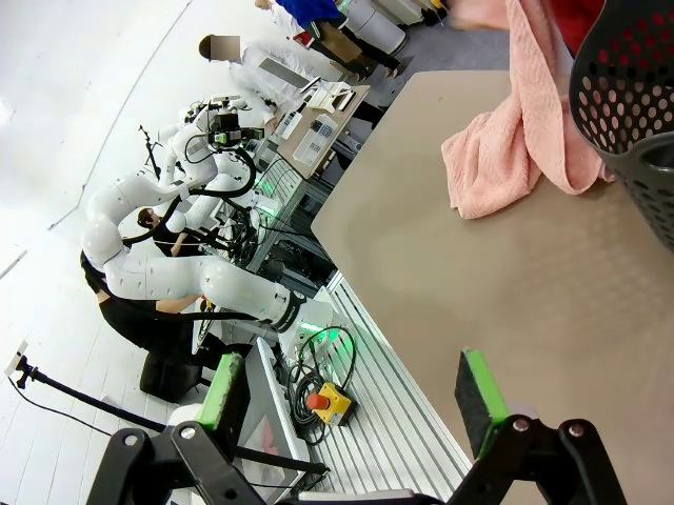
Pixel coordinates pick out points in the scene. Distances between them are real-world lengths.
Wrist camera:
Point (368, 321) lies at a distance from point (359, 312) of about 5.2 cm.
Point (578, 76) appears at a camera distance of 28.8 cm.
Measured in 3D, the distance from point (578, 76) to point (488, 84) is 51.3 cm.
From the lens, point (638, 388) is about 29.2 cm away.
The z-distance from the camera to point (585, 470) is 7.1 cm.
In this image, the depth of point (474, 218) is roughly 60.6 cm.
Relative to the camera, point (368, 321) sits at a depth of 98.0 cm.
